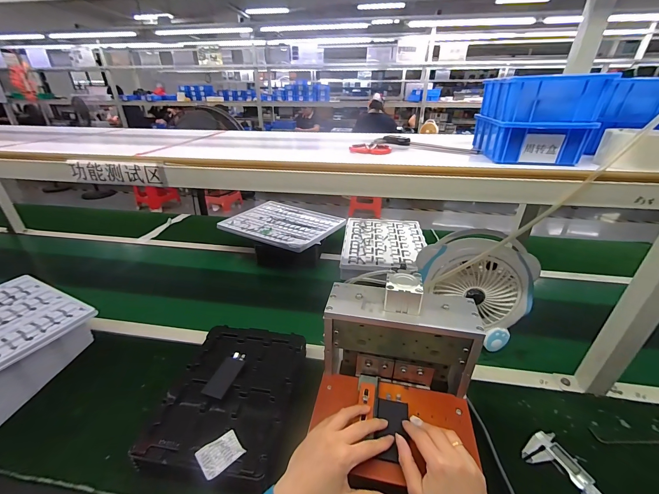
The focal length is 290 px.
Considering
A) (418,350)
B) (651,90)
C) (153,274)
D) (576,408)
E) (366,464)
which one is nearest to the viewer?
(366,464)

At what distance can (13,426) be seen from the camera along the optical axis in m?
0.535

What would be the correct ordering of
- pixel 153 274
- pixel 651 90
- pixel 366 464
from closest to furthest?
pixel 366 464, pixel 651 90, pixel 153 274

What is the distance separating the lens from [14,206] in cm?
126.4

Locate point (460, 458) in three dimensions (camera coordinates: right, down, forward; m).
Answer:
(0.154, 0.248, 0.337)

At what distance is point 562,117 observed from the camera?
16.82 inches

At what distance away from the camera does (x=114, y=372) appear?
628 mm

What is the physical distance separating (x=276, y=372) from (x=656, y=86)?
0.825 metres

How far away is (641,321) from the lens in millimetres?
483

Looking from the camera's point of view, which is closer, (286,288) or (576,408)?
(576,408)

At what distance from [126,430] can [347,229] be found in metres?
0.833

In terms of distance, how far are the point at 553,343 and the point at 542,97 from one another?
23.64 inches

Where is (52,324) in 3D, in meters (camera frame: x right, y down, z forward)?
(-0.574, 0.161, 0.599)

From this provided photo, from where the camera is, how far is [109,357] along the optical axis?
669 millimetres

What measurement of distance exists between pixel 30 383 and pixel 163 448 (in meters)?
0.351

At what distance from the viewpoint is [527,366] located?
0.645 meters

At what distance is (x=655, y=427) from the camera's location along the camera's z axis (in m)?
0.518

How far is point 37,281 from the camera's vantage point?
726mm

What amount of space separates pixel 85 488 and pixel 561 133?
0.904 meters

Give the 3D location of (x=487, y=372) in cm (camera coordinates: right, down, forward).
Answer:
(33.4, 26.7, 60.9)

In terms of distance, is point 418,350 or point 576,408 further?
point 576,408

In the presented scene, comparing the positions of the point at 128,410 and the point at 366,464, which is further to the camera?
the point at 128,410
